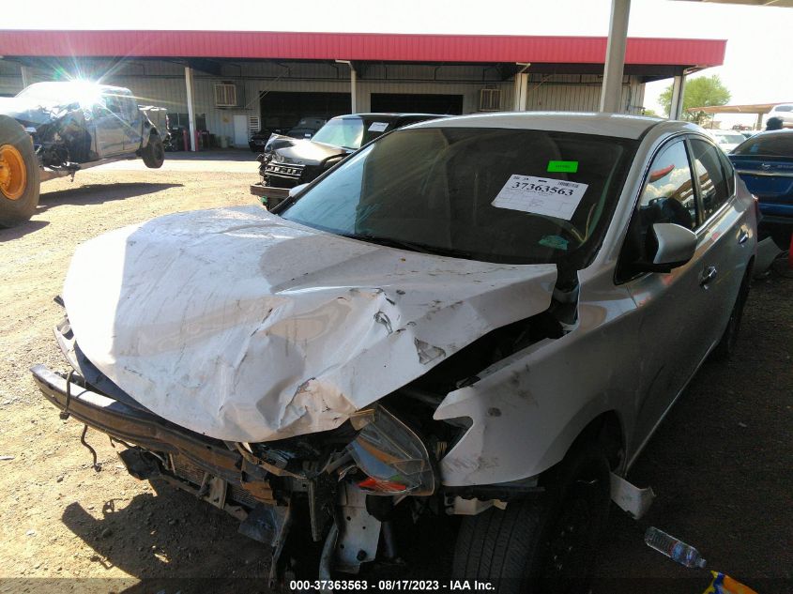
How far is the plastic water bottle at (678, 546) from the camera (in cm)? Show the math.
Endpoints: (644, 533), (705, 566)
Actual size ≈ 26.9 cm
Apparent size = √((705 - 644)² + (566 - 533)²) = 69 px
Focal length ≈ 580 px
Distance = focal length · actual size / apparent size = 580 · 26.9 / 69 = 226.1 cm
